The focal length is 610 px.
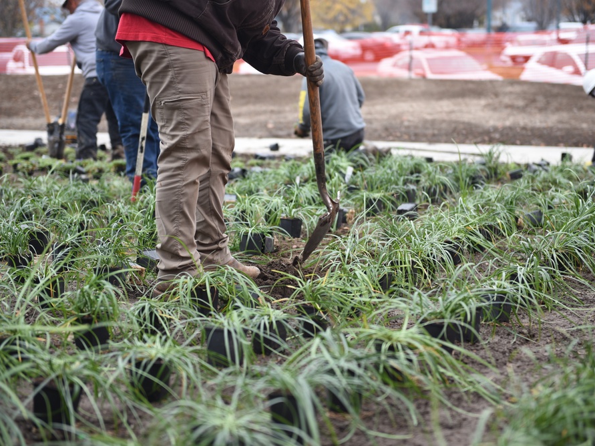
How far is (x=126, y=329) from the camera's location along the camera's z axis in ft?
8.33

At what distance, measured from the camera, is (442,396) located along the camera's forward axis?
2.07 m

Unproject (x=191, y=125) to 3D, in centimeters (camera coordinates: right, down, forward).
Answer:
(-50, -46, 290)

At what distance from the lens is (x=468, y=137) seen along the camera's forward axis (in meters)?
9.75

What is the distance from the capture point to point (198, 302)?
2.86 m

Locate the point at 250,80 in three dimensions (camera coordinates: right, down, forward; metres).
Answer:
(-1.29, -3.88, 16.71)

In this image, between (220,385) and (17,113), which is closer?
(220,385)

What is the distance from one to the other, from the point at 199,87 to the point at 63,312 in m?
1.17

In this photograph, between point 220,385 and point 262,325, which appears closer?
point 220,385

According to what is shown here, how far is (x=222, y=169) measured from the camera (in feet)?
11.0

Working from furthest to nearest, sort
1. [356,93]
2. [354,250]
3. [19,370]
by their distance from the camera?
[356,93] > [354,250] > [19,370]

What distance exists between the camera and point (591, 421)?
1840mm

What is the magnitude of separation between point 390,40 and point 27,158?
57.0ft

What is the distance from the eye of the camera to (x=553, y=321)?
2.88 meters

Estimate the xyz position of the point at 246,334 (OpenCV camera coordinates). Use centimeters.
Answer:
(-21, 47, 257)

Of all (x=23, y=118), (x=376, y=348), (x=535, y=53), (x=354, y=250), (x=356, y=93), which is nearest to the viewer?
(x=376, y=348)

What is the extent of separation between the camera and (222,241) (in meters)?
3.38

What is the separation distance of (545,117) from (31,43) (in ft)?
28.9

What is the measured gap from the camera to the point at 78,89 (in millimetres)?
15753

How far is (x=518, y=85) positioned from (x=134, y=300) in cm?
1367

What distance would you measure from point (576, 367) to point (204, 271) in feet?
5.68

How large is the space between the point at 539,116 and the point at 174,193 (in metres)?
10.3

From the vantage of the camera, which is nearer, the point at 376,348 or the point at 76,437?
the point at 76,437
